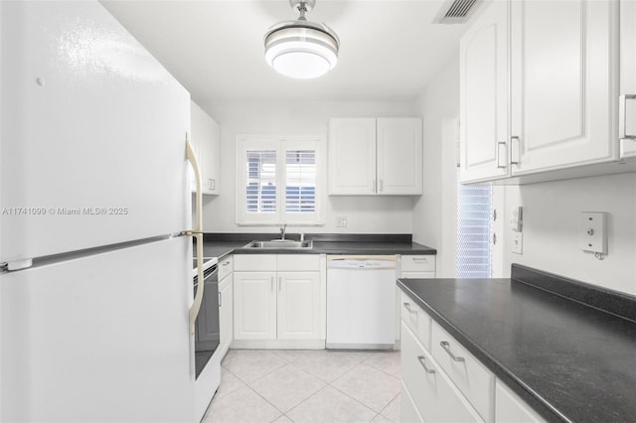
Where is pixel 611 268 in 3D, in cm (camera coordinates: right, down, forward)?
(99, 19, 96)

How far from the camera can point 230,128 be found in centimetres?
312

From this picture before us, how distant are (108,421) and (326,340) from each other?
6.50 feet

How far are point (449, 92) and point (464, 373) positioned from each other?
2109 millimetres

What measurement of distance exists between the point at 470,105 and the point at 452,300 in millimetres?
892

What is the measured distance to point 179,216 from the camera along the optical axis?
3.49 ft

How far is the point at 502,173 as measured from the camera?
3.65 feet

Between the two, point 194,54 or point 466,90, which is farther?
point 194,54

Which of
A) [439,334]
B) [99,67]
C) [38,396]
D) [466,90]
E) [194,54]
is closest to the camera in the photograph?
[38,396]

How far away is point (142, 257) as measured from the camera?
0.83 metres

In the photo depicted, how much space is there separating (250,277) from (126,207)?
72.4 inches

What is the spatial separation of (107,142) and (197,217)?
0.56 meters

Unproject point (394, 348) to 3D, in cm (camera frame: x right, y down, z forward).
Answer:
(66, 119, 250)

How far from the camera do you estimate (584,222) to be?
1052 mm

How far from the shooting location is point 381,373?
7.06ft

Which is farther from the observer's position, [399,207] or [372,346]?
[399,207]

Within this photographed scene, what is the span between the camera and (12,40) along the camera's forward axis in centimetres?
47

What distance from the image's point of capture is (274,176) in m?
3.11

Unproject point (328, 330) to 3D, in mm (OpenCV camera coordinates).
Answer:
(91, 1032, 2488)

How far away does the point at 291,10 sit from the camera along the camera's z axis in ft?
5.50

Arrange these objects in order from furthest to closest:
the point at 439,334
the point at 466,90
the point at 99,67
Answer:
the point at 466,90
the point at 439,334
the point at 99,67

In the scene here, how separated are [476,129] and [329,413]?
5.82 feet

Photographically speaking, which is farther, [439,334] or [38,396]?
[439,334]
